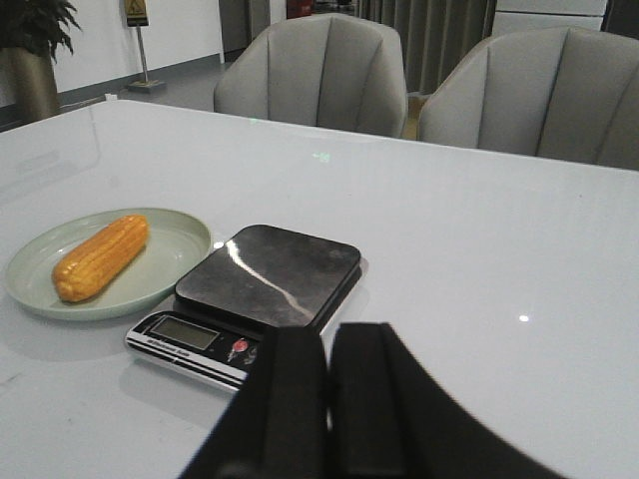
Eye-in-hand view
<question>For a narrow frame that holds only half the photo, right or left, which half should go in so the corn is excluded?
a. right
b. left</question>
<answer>a</answer>
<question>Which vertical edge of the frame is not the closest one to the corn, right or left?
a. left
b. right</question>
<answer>b</answer>
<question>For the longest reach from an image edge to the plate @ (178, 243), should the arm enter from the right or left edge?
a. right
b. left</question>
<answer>a</answer>
